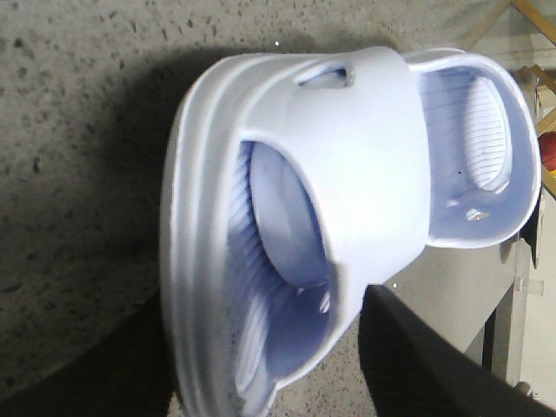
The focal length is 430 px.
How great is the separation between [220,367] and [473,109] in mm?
191

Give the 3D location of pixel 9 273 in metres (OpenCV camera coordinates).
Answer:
(-0.065, 0.020, 0.105)

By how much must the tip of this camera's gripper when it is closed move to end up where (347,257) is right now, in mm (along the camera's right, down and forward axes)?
(21, -14, 8)

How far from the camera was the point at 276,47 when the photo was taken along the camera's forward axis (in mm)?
188

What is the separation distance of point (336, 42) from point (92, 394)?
0.211 meters

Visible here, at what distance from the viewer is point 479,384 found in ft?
0.234

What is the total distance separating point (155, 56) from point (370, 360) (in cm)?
10.8

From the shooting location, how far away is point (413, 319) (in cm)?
9.4

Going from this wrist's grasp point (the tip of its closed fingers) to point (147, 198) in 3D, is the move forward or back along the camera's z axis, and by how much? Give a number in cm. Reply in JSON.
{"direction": "forward", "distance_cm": 2.0}

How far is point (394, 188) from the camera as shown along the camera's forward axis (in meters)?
0.142

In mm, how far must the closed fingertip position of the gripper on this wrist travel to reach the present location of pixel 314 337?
24

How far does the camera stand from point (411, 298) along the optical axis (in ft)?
1.308

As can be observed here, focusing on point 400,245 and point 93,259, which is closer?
point 93,259

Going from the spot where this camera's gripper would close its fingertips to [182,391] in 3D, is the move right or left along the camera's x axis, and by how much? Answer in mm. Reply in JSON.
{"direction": "left", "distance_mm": 21}

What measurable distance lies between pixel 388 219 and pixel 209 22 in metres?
0.093

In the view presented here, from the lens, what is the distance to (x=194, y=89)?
0.369 ft

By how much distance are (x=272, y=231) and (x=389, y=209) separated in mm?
40

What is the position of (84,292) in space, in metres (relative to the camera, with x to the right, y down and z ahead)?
(-0.055, 0.028, 0.122)

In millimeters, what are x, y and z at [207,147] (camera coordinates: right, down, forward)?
(-17, -10, 102)

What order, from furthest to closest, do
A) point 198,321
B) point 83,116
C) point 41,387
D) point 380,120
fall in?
point 380,120
point 83,116
point 198,321
point 41,387

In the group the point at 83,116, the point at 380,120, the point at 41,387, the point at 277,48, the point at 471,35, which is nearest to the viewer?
the point at 41,387

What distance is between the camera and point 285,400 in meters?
0.220

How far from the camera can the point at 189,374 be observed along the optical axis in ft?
0.308

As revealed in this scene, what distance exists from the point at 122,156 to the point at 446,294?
48.3cm

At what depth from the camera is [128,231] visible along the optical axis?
13.2 cm

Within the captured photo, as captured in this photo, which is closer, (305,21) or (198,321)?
(198,321)

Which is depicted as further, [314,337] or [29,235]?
[314,337]
